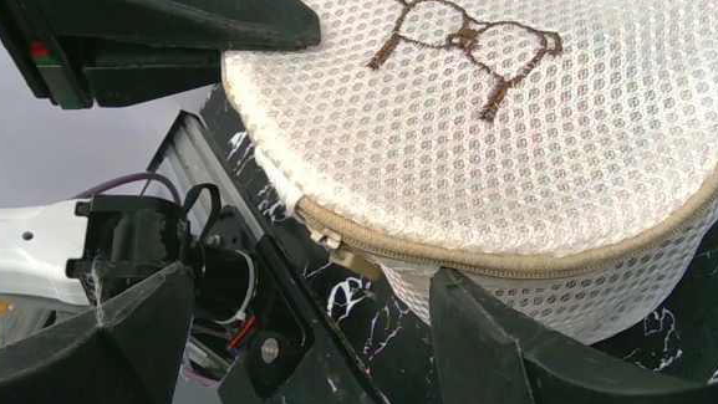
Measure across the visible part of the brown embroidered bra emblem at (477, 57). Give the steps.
Physical size ≈ 4.5 cm
Opposite edges: (397, 21), (524, 78)
Apparent size = √((524 - 397)² + (78 - 21)²) = 139 px
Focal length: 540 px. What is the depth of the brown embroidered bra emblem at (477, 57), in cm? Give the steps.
Depth = focal length × physical size / apparent size = 540 × 4.5 / 139 = 17.5 cm
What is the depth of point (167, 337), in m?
0.126
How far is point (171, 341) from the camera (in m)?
0.129
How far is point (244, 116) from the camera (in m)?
0.163
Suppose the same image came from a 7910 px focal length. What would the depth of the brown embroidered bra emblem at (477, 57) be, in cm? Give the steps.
Depth = focal length × physical size / apparent size = 7910 × 4.5 / 139 = 256.1 cm
